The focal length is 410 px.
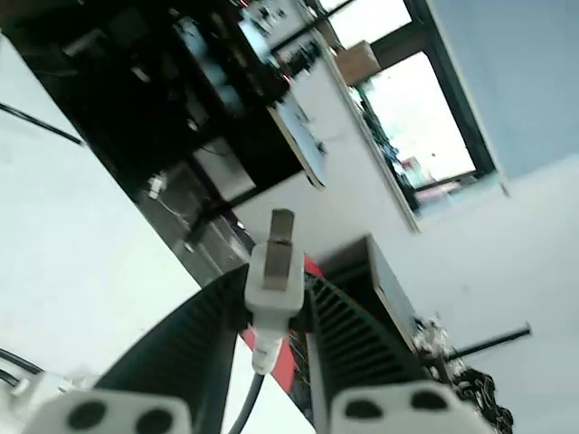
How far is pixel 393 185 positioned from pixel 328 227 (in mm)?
419

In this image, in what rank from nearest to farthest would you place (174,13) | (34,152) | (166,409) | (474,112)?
(166,409) < (34,152) < (174,13) < (474,112)

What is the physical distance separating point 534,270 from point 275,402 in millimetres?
2187

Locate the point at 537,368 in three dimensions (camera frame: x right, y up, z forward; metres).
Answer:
(1.514, -0.938, 2.457)

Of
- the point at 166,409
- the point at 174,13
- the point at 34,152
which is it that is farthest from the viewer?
the point at 174,13

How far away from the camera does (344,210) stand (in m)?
2.275

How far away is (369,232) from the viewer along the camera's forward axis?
2.308 metres

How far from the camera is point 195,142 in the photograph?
1.511 metres

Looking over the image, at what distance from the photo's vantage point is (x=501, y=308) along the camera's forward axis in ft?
7.781

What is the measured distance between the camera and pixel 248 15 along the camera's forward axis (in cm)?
144.4

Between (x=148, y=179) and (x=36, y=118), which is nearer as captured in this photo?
(x=36, y=118)

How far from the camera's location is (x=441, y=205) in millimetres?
2238

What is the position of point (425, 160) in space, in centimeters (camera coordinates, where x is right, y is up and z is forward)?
(76.0, 27.6, 221.7)

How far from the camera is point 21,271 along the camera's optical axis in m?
0.348

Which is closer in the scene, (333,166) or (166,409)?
(166,409)

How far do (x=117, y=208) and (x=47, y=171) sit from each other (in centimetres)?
9.1

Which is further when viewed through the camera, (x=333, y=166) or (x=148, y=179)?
(x=333, y=166)

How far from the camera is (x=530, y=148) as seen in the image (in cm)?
206.0

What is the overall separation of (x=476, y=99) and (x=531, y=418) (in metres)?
1.997

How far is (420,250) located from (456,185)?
400 millimetres

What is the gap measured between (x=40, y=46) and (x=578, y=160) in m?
2.416

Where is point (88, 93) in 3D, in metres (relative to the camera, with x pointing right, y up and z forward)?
(-0.704, 0.424, 1.481)

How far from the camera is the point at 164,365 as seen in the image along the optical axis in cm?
8.7
